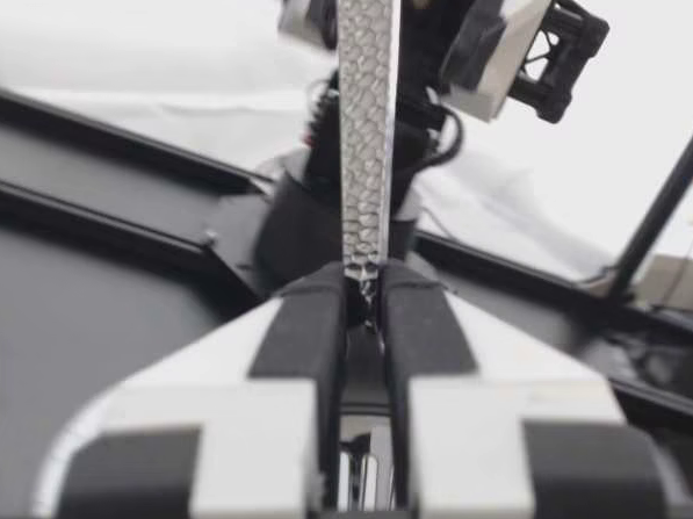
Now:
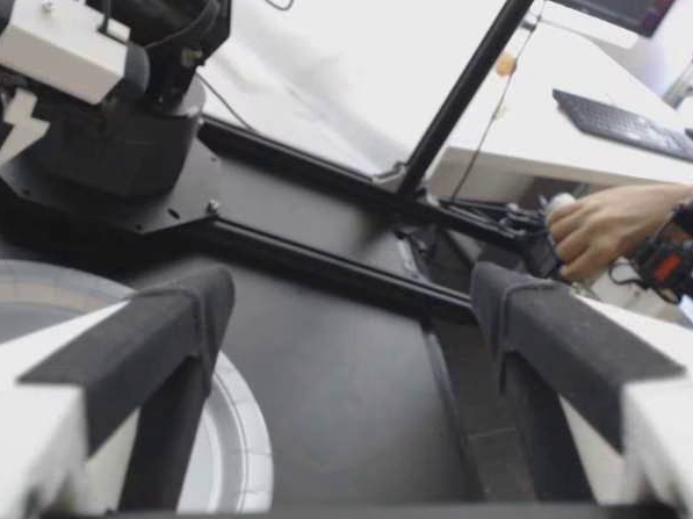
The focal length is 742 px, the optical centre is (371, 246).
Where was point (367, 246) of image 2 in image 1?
[578, 352]
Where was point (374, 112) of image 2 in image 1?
[572, 219]
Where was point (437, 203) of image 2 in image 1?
[647, 308]
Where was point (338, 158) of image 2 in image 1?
[539, 266]
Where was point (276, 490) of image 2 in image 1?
out of view
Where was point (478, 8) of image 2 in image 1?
[681, 108]
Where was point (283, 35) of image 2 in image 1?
[477, 152]
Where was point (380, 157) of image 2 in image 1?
[583, 262]
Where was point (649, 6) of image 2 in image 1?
out of view
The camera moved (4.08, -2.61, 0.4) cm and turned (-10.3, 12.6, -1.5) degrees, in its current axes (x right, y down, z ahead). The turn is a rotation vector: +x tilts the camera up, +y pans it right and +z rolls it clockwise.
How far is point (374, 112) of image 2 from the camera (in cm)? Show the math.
Same point in image 1: (572, 219)
Lens distortion: small
With the camera's turn undone = (572, 219) rotated by (10.3, -12.6, 1.5) degrees = (409, 89)
Shift in x = 409 - 374 = 35 px
Pixels from centre = 409 - 371 = 38 px
Depth = (focal length · move right - pixels from centre · move ahead) / shift = (742 · 4.08 - 38 · 0.4) / 35 = (3027.36 - 15.2) / 35 = 3012.16 / 35 = 86.1 cm
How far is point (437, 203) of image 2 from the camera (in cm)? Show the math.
Same point in image 1: (647, 308)
Lens distortion: small
With the camera's turn undone = (647, 308) rotated by (10.3, -12.6, 1.5) degrees = (473, 179)
Shift in x = 473 - 437 = 36 px
Pixels from centre = 473 - 371 = 102 px
Depth = (focal length · move right - pixels from centre · move ahead) / shift = (742 · 4.08 - 102 · 0.4) / 36 = (3027.36 - 40.8) / 36 = 2986.56 / 36 = 83.0 cm
